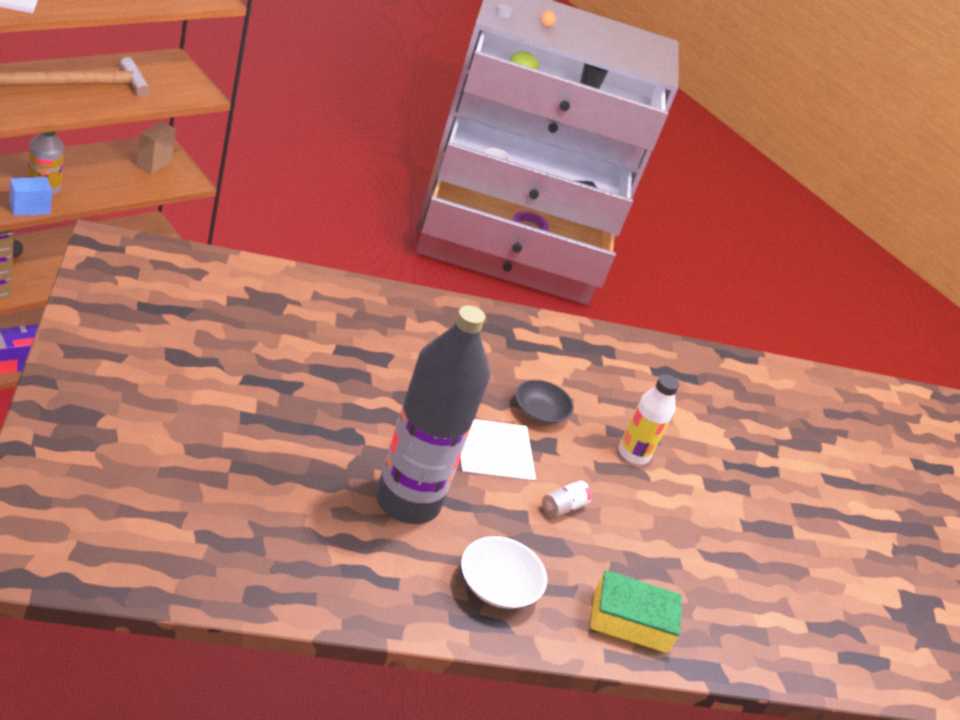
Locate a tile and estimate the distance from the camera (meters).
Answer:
(498, 451), 1.720 meters

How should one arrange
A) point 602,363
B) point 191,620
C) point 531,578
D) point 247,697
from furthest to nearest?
point 247,697, point 602,363, point 531,578, point 191,620

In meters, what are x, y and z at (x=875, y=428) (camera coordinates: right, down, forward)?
(0.634, 0.110, 2.009)

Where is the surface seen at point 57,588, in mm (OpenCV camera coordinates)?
(-462, 250, 1368)

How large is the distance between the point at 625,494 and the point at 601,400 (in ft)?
0.625

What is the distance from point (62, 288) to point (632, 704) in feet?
4.769

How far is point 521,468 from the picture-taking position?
5.600 feet

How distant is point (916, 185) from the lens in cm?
418.7

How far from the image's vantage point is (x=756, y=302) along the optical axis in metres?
3.847

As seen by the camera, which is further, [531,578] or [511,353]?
[511,353]

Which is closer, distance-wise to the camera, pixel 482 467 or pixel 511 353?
pixel 482 467

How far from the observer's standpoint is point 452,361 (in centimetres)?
143.0

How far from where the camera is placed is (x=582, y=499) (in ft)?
5.456

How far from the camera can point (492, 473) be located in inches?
66.29

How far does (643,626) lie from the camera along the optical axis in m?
1.512

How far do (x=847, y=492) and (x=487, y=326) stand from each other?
0.595 m

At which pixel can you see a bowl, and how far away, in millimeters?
[503,572], 1556 millimeters

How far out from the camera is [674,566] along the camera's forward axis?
5.417 feet

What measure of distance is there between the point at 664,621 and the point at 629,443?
323 millimetres
